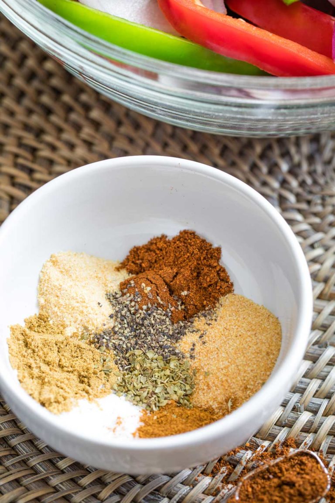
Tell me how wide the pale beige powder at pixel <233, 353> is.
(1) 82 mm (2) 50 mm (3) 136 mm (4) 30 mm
4
